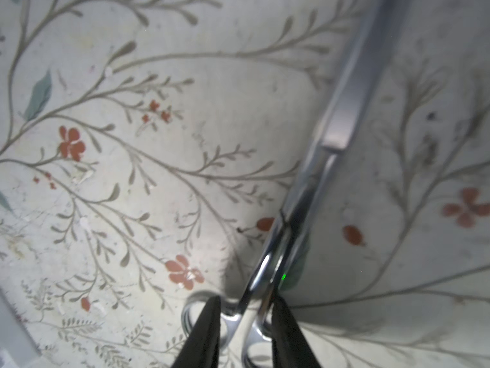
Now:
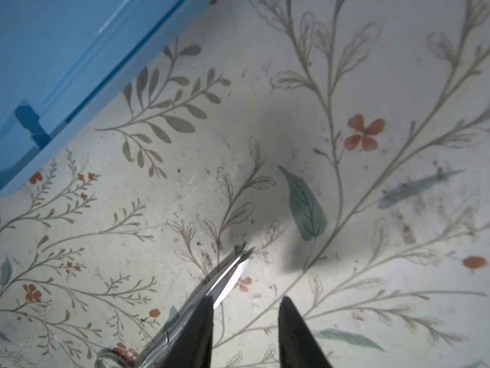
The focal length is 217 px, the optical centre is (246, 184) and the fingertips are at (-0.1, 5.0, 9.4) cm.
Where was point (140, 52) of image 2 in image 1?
out of view
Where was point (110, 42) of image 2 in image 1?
out of view
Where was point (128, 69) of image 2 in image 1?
out of view
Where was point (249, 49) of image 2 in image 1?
out of view
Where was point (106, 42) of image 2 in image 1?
out of view
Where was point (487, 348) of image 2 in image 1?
out of view
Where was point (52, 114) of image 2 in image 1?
out of view
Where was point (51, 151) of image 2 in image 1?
out of view
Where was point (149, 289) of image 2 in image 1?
[279, 183]
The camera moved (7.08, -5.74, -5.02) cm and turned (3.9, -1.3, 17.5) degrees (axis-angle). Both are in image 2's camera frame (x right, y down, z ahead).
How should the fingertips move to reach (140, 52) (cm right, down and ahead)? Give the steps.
In image 1: out of view, so can't triangulate
Estimated depth ≈ 8.0 cm
Right of the camera ≈ -3.9 cm
Down from the camera ≈ -4.6 cm
Offset = (right, down, depth) - fingertips = (-3.9, -4.6, 8.0) - (-0.1, 5.0, 9.4) = (-3.8, -9.6, -1.4) cm
Between the fingers? no
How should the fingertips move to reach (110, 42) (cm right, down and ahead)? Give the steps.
In image 1: out of view, so can't triangulate
Estimated depth ≈ 8.3 cm
Right of the camera ≈ -5.2 cm
Down from the camera ≈ -5.1 cm
Offset = (right, down, depth) - fingertips = (-5.2, -5.1, 8.3) - (-0.1, 5.0, 9.4) = (-5.1, -10.1, -1.1) cm
Between the fingers? no
